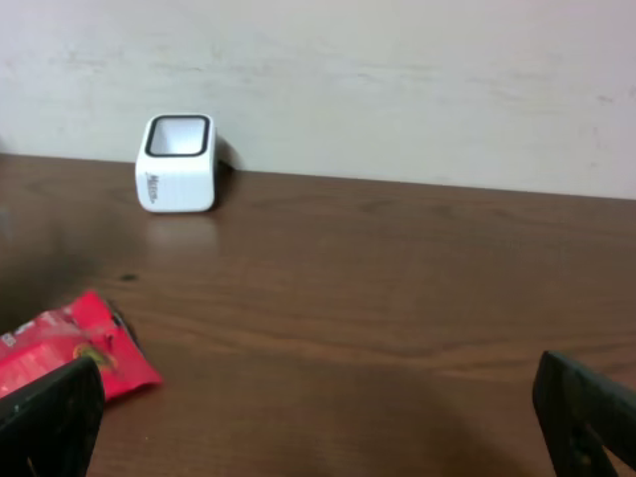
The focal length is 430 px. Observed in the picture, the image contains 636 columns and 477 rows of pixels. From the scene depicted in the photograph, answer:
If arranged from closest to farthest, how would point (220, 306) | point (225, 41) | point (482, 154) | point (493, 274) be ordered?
point (220, 306), point (493, 274), point (225, 41), point (482, 154)

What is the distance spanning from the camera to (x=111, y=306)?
1.184 ft

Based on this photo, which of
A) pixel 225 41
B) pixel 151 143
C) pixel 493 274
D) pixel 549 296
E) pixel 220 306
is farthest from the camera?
pixel 225 41

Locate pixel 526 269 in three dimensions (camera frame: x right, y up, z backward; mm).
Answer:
(205, -31, -425)

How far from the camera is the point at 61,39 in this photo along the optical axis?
557 mm

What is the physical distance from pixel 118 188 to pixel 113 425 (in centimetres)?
36.9

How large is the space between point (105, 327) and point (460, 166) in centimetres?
47.3

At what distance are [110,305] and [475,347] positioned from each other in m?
0.300

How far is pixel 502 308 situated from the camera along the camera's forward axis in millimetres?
373

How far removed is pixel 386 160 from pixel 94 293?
0.400 metres

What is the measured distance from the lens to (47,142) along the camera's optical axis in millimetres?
637

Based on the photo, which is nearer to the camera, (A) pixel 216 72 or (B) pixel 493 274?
(B) pixel 493 274

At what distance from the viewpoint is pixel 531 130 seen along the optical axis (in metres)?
0.550

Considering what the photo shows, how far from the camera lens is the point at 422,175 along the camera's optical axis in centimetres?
59.7

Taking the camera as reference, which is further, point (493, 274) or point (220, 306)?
point (493, 274)

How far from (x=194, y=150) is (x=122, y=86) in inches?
7.03

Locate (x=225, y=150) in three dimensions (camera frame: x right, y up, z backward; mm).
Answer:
(-131, 125, -609)

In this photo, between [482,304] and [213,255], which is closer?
[482,304]

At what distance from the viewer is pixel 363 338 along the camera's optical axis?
33.6 cm

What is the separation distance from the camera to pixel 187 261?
420mm

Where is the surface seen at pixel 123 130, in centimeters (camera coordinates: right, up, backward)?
(-27.9, 15.6, -61.2)

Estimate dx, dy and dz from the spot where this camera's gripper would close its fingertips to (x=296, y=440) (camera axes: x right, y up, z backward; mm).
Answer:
(-12, -88, -166)

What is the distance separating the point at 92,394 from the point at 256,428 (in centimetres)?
19.7

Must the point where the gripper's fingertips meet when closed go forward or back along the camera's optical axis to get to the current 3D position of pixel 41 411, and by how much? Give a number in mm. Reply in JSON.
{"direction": "back", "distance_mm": 22}

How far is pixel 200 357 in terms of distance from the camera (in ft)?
1.037

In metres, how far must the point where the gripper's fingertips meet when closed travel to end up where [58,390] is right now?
0.050

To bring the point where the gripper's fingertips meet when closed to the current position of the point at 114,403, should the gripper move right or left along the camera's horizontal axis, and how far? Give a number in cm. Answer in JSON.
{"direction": "left", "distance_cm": 13.2}
